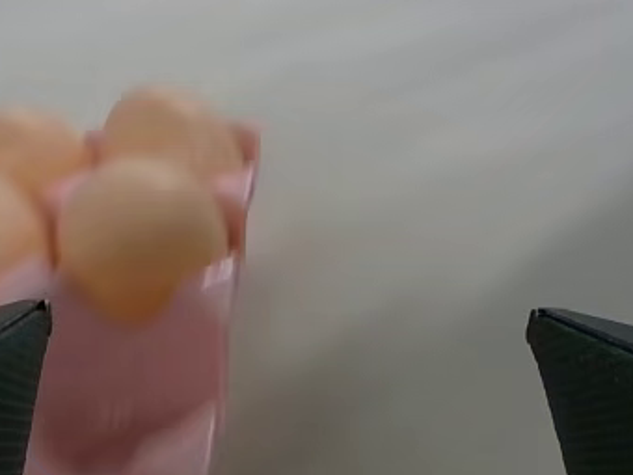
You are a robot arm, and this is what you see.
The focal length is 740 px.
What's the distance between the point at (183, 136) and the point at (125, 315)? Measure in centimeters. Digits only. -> 5.9
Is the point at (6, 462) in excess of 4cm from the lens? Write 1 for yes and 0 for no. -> 1
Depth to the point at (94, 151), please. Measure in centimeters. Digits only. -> 20.2
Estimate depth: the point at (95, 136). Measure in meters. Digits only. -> 0.209
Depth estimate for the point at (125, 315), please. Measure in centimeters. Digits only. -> 15.5
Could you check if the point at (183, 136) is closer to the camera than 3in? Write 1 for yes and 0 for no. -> 0
